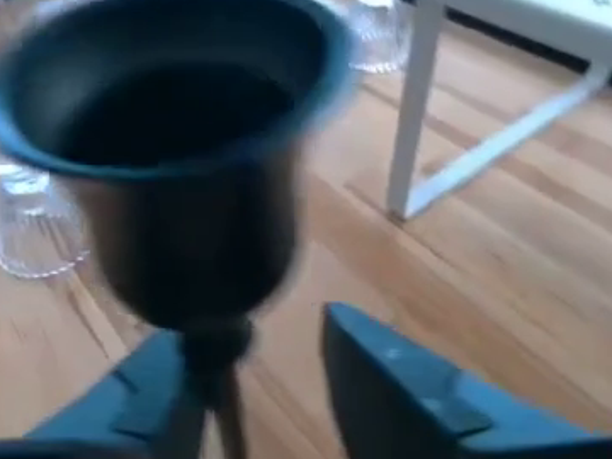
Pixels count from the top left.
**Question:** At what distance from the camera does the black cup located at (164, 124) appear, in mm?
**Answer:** 68

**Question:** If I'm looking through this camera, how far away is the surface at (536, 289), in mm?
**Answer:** 319

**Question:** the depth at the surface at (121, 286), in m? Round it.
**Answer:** 0.06

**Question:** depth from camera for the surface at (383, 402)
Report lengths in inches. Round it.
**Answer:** 3

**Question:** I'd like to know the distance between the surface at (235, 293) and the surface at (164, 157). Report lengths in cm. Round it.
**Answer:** 2

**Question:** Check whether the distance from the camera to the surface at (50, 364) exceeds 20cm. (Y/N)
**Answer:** Y

